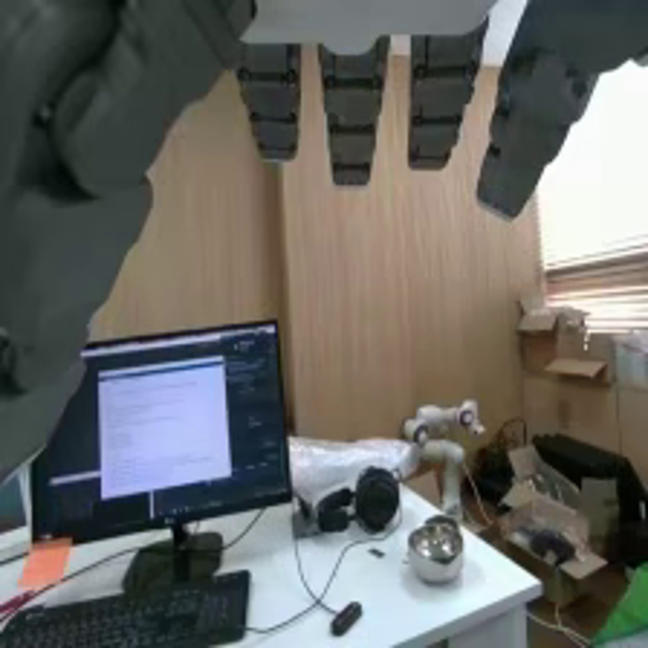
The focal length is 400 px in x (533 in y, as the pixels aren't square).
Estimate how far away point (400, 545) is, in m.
0.88
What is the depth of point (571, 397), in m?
2.86
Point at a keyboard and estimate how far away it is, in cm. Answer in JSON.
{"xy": [215, 611], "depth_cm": 70.6}
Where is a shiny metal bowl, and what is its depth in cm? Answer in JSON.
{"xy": [435, 548], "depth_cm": 76.6}
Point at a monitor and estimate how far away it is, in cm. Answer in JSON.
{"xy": [177, 429], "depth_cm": 88.2}
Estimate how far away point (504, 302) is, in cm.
317.5
